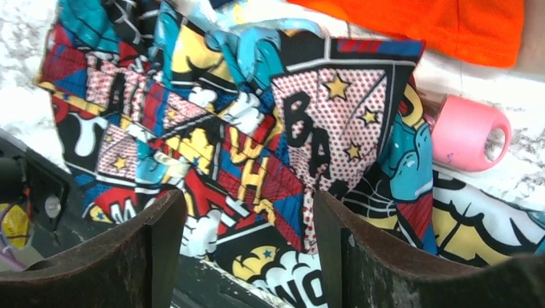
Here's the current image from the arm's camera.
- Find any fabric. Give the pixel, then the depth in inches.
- (249, 200), 10 inches
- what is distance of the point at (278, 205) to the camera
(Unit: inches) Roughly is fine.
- 9 inches
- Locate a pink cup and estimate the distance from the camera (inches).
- (468, 131), 8 inches
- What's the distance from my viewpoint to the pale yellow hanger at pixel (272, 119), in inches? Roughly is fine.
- not in the image
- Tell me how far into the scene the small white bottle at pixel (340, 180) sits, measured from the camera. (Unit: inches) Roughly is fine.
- not in the image
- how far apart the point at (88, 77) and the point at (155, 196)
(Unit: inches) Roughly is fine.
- 5 inches
